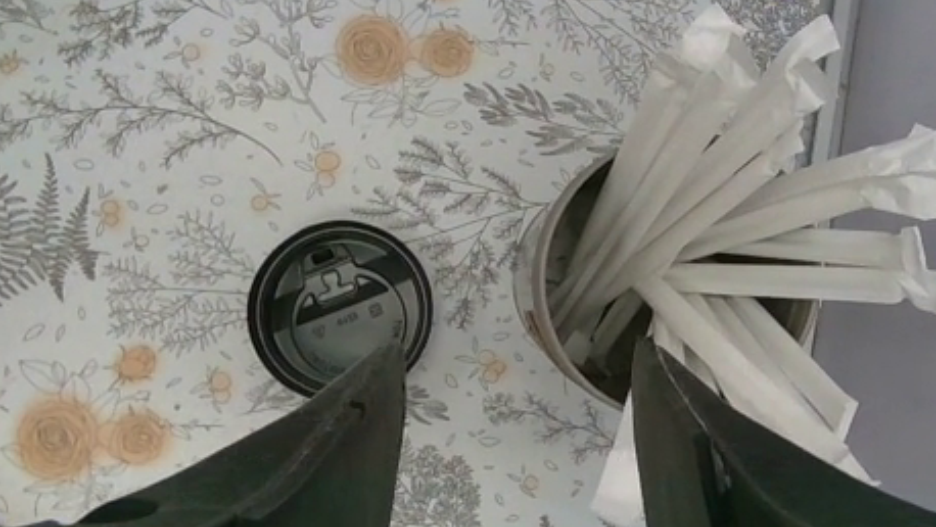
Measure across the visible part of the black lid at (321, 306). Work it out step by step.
Physical size ≈ 9.2 cm
Endpoints: (250, 326), (426, 279)
Apparent size = √((426 - 250)² + (326 - 279)²) = 182 px
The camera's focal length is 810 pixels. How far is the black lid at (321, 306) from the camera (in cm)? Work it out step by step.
Distance = focal length · physical size / apparent size = 810 · 9.2 / 182 = 40.9 cm
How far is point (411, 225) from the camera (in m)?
0.437
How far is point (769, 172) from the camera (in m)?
0.261
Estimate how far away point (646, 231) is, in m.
0.311
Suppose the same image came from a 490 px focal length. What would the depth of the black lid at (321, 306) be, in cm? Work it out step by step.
Distance = focal length · physical size / apparent size = 490 · 9.2 / 182 = 24.8 cm
